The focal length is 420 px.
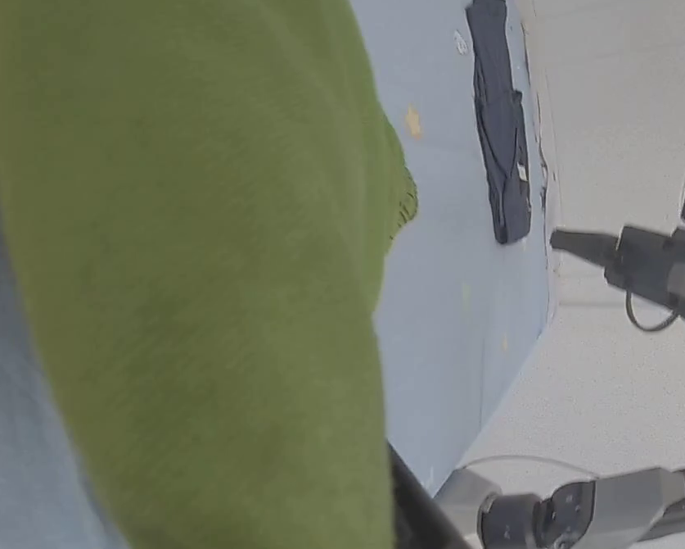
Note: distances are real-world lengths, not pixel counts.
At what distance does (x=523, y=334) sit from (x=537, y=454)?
0.563 meters

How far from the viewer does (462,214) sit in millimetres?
528

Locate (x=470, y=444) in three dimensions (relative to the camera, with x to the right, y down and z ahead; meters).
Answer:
(0.178, 0.242, 0.586)

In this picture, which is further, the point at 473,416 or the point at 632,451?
the point at 632,451

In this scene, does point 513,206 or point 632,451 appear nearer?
point 513,206

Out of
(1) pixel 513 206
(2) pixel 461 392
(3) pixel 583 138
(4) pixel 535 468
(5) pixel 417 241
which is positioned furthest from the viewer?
(4) pixel 535 468

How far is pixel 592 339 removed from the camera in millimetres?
1017

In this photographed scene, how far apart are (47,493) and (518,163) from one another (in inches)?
30.47

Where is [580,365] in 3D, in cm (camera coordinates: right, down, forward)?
(61.2, 25.4, 104.3)

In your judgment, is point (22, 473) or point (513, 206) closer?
point (22, 473)

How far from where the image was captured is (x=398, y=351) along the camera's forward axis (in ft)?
1.299

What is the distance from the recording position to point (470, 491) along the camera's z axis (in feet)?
1.717

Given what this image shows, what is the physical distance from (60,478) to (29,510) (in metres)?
0.020

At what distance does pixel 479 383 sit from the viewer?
23.57 inches

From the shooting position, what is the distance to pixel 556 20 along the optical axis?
894 mm

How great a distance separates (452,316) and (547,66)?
0.812 m

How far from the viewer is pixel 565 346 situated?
105.8 centimetres

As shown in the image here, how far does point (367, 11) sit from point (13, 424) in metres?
0.390

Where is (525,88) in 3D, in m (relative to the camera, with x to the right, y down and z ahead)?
(0.441, -0.419, 0.893)

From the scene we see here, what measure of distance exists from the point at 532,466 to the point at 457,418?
0.847m

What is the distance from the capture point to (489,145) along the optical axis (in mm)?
622

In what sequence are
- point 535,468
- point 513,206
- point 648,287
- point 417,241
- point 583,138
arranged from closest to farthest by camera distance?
point 648,287, point 417,241, point 513,206, point 583,138, point 535,468

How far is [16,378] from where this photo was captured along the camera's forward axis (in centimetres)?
14.1
